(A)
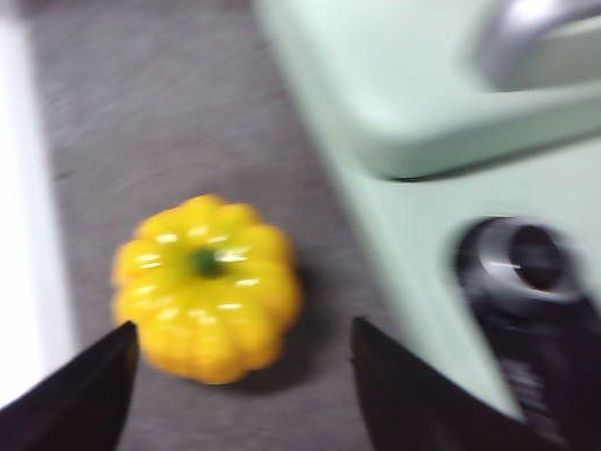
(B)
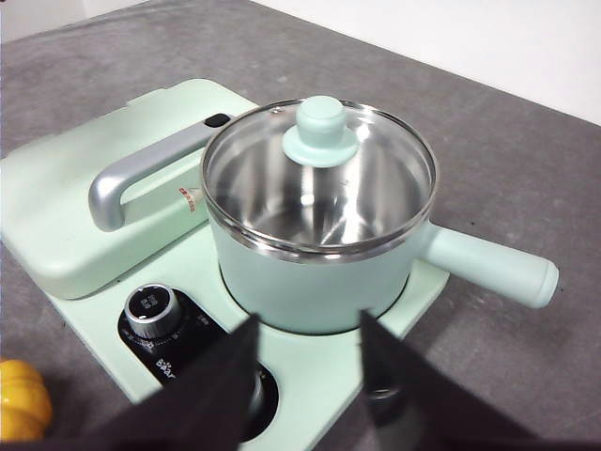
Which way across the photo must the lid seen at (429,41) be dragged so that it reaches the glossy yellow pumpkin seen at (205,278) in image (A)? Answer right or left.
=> left
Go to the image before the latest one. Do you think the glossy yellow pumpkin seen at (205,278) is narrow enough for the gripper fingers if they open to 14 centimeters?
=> yes
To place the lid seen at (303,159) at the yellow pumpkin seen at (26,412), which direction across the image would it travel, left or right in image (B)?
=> left
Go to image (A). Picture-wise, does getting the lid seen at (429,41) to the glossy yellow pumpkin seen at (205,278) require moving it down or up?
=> down
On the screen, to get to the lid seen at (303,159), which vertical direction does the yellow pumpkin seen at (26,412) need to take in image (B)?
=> up
